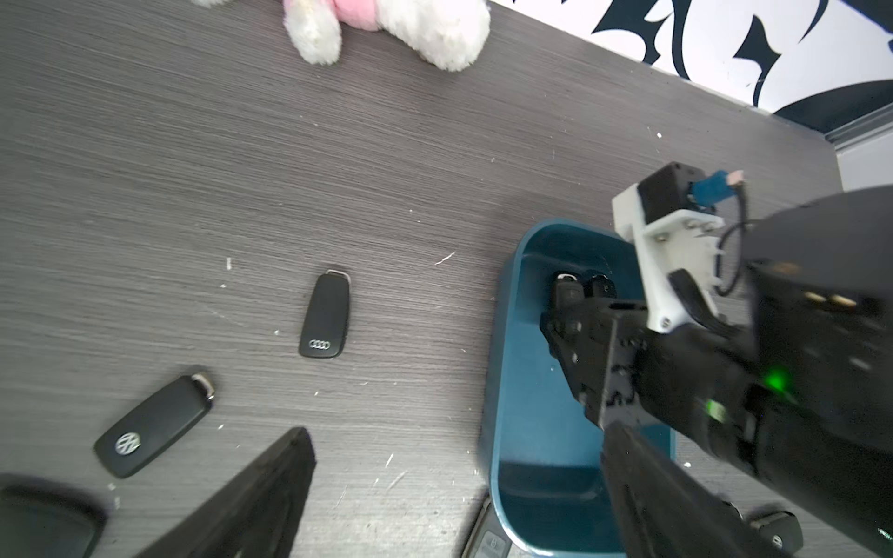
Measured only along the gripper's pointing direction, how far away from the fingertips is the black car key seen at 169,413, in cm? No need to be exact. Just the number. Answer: 9
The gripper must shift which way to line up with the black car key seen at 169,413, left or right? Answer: left
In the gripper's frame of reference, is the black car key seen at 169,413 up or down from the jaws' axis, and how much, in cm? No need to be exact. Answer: down 10
